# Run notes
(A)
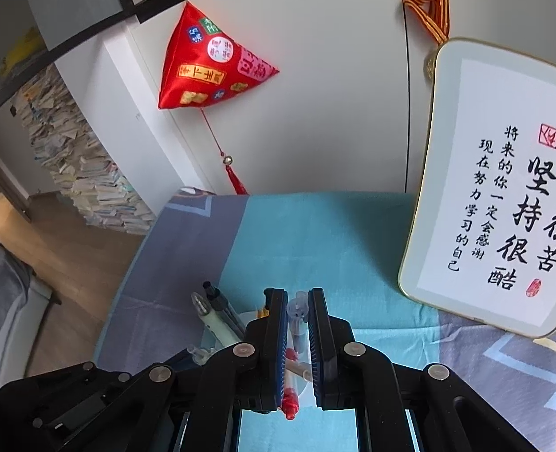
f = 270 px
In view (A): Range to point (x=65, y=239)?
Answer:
About 152.2cm.
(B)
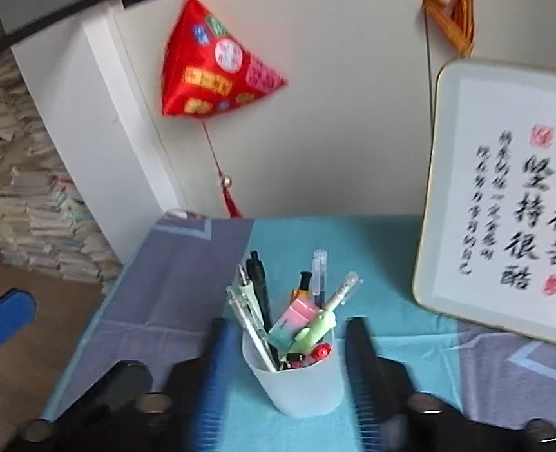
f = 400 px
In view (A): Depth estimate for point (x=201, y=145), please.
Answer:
Its depth is about 64.9cm.
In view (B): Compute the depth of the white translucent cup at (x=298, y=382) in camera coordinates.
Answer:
Estimated at 27.6cm.
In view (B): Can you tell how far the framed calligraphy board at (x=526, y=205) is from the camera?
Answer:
About 29.6cm.
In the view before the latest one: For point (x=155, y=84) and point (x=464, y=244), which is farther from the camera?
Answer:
Probably point (x=155, y=84).
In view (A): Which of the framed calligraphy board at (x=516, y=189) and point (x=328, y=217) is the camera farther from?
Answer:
The more distant is point (x=328, y=217).
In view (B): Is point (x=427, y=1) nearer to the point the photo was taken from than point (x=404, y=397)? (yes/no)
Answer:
No.
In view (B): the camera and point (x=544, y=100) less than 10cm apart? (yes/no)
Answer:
No.
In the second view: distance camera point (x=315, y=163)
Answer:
Point (x=315, y=163) sits about 71.6cm away.
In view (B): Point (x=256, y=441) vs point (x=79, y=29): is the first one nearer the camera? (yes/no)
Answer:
Yes.
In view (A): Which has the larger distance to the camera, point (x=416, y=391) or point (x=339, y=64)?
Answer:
I think point (x=339, y=64).
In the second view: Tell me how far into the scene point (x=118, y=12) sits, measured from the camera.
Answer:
Looks like 60.5cm.
